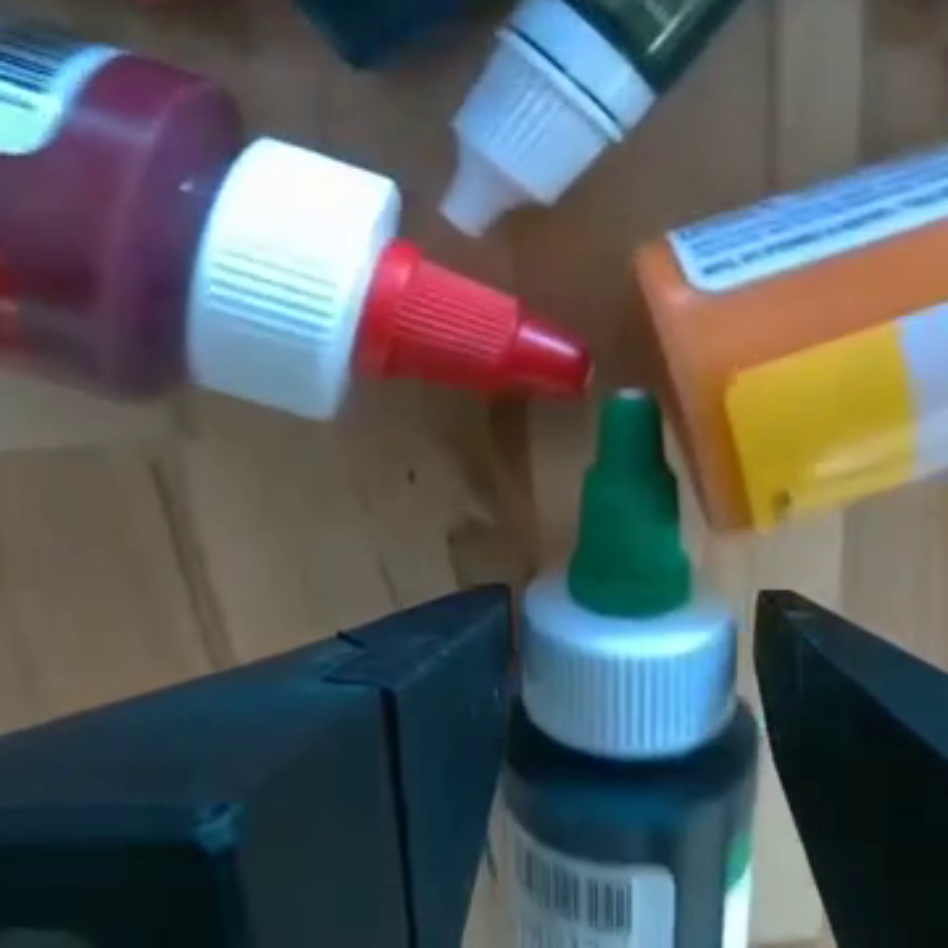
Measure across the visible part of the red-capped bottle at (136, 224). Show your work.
Real size ~ 3.3 cm
Endpoints: (91, 385), (181, 71)
Apparent size = sqrt((181 - 91)**2 + (385 - 71)**2) = 327 px
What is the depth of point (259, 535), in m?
0.12
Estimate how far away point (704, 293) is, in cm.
8.6
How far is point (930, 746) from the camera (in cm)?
6.6
